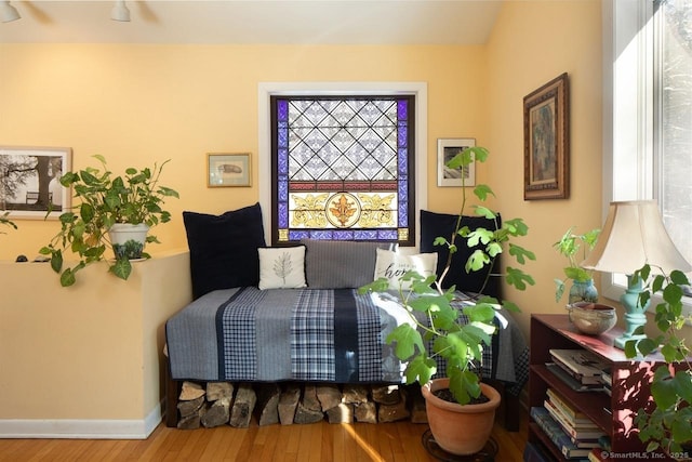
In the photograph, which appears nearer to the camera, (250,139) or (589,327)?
(589,327)

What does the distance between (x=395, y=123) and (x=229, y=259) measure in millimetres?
1665

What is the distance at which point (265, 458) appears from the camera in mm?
1816

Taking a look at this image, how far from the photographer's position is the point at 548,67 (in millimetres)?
2135

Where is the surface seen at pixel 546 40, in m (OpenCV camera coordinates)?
(1.12, -1.07, 2.15)

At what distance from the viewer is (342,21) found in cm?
282

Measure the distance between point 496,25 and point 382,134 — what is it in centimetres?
112

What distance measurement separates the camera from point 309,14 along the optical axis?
9.07 feet

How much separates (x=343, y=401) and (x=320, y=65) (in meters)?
2.40

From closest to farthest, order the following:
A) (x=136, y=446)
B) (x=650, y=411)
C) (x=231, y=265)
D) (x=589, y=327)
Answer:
(x=650, y=411)
(x=589, y=327)
(x=136, y=446)
(x=231, y=265)

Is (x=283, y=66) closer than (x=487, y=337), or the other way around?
(x=487, y=337)

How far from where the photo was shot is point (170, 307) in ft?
7.55

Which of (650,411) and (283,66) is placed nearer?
(650,411)

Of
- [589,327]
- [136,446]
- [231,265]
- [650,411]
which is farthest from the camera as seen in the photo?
[231,265]

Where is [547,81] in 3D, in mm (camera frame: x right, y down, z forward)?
(1131, -837, 2148)

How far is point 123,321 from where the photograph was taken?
1984 millimetres

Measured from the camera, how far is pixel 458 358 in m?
1.52

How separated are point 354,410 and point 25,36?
3602mm

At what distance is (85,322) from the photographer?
198 cm

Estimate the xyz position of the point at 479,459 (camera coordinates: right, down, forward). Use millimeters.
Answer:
(608, 1038, 1743)

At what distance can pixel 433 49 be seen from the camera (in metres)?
2.99

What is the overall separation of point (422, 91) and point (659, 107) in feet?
5.62

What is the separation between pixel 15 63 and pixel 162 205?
157cm
